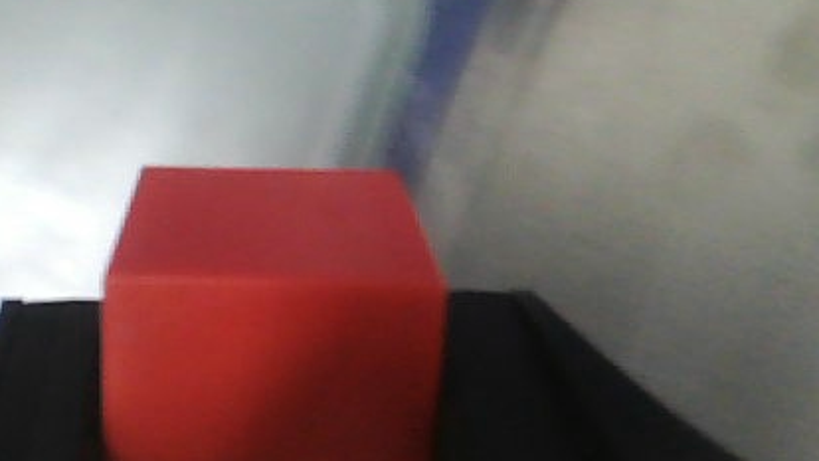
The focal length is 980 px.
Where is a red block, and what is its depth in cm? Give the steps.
Location: (275, 305)
Edges: (103, 368), (437, 371)
Size in pixels = sqrt((437 - 103)^2 + (371 - 368)^2) = 334 px
True size ≈ 3.4 cm
Depth = focal length * true size / size in pixels = 980 * 3.4 / 334 = 10.0 cm
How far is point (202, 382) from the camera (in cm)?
9.8
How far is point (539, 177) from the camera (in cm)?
24.6
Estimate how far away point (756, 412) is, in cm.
23.8
